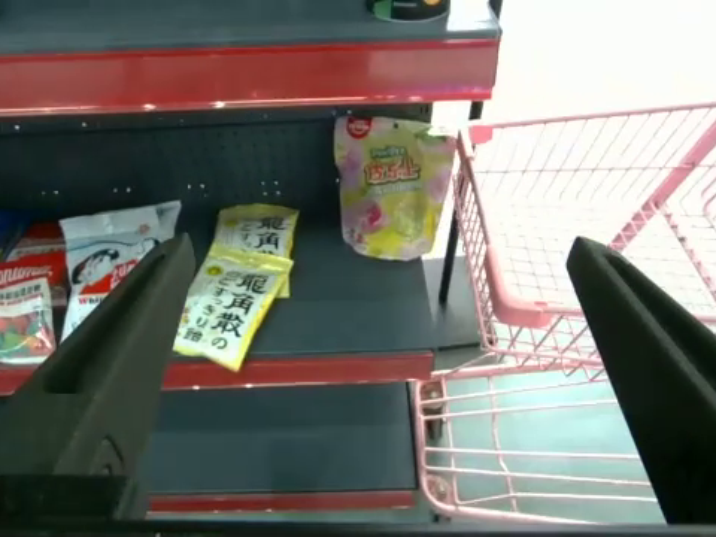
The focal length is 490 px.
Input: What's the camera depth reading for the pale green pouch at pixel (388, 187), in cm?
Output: 71.2 centimetres
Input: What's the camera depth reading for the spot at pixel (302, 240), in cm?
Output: 79.7 centimetres
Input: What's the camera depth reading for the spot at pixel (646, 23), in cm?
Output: 257.3 centimetres
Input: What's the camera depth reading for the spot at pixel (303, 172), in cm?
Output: 79.1 centimetres
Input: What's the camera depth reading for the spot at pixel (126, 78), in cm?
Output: 34.4 centimetres
